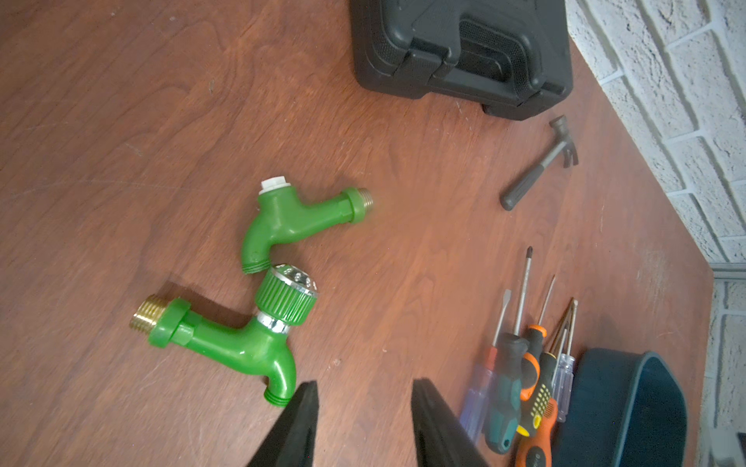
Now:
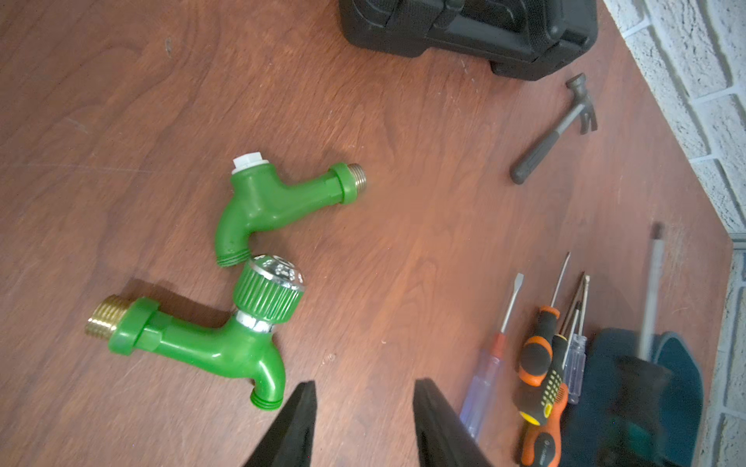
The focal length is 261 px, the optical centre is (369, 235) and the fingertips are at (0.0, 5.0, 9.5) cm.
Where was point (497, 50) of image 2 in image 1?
[487, 96]
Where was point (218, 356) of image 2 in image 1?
[239, 353]
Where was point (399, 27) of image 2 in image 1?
[404, 76]
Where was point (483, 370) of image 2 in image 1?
[477, 382]
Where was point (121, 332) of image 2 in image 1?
[160, 327]
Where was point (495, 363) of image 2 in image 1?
[488, 375]
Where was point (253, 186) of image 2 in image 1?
[277, 205]
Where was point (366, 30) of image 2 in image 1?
[376, 78]
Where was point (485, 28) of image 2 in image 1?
[477, 78]
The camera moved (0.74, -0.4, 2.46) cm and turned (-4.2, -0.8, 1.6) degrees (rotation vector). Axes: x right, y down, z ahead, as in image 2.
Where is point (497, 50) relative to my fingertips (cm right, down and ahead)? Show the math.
Match in image 1: (487, 96)
Lens distortion: small, but non-square pixels can throw off triangulation
Depth ≈ 22.4 cm
Right of the camera ≈ 11.1 cm
Down from the camera ≈ -14.9 cm
Offset = (right, down, depth) - fingertips = (11.1, -14.9, 22.4) - (0.0, 5.0, 9.5) = (11.1, -19.9, 12.9) cm
Between the fingers? no
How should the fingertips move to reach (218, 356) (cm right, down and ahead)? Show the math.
Match in image 1: (239, 353)
Lens distortion: small
Corrected for the turn = (239, 353) rotated by (4.2, 0.8, -1.6) degrees = (250, 333)
Disparity in x = 250 - 218 = 32 px
Pixels from centre = 250 - 369 = -119 px
Depth = (focal length × move right - pixels from centre × move ahead) / disparity = (261 × 0.74 - (-119) × 2.46) / 32 = (193.14 - (-292.74)) / 32 = 485.88 / 32 = 15.2 cm
Right of the camera ≈ -8.8 cm
Down from the camera ≈ 6.6 cm
Offset = (right, down, depth) - fingertips = (-8.8, 6.6, 15.2) - (0.0, 5.0, 9.5) = (-8.8, 1.6, 5.7) cm
Between the fingers? no
